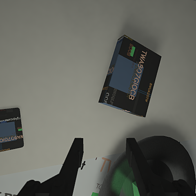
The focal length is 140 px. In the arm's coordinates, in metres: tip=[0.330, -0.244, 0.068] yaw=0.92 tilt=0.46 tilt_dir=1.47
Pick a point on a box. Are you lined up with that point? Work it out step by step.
Box: at (130, 77)
Going straight down, the gripper lands at: (78, 125)
Gap right in the picture ≈ 0.082 m
Gap up in the picture ≈ 0.076 m
Picture right, in the arm's axes = (cos(yaw), sin(yaw)) = (cos(0.92), sin(0.92)) = (0.606, 0.796)
Picture up, in the arm's axes = (-sin(yaw), cos(yaw)) = (-0.796, 0.606)
Move = gap right × picture right + gap up × picture up = 0.082 × (0.606, 0.796) + 0.076 × (-0.796, 0.606) = (-0.011, 0.111) m
Goal = tip + move = (0.330, -0.244) + (-0.011, 0.111) = (0.319, -0.133) m
Length of the move = √((-0.011)² + 0.111²) = 0.112 m
Lined up (within 0.02 m)? 0.112 ≥ 0.02, so no
